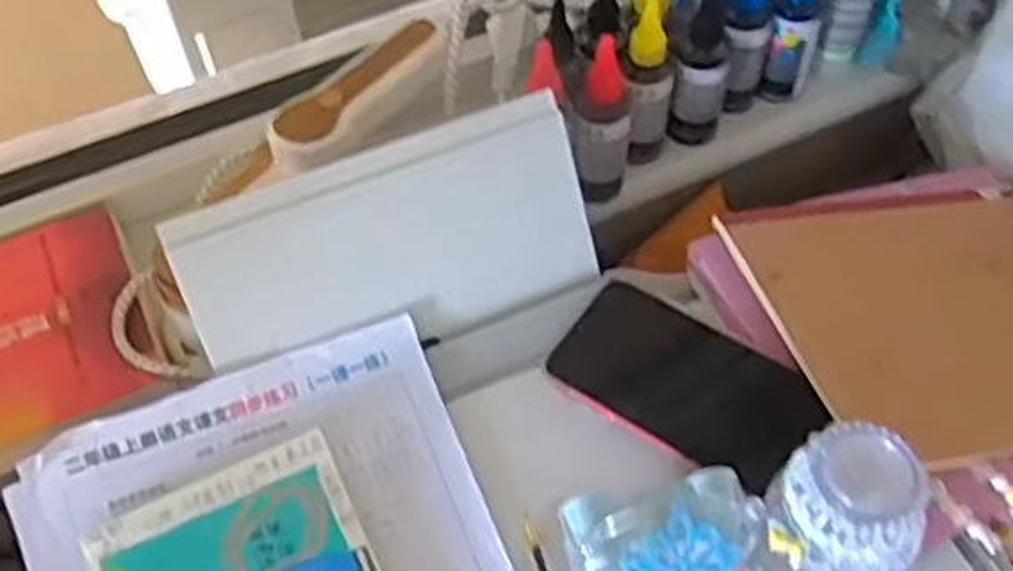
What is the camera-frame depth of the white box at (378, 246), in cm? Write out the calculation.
Edges: (191, 319), (579, 181)
Physical span across the line of sight ≈ 22.9 cm
Apparent span = √((579 - 191)² + (319 - 181)²) = 412 px
Focal length ≈ 1040 px
Distance = focal length × physical span / apparent span = 1040 × 22.9 / 412 = 57.8 cm
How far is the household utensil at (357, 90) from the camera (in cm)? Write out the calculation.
Edges: (273, 162), (444, 45)
Physical span across the line of sight ≈ 12.4 cm
Apparent span = √((444 - 273)² + (162 - 45)²) = 207 px
Distance = focal length × physical span / apparent span = 1040 × 12.4 / 207 = 62.3 cm
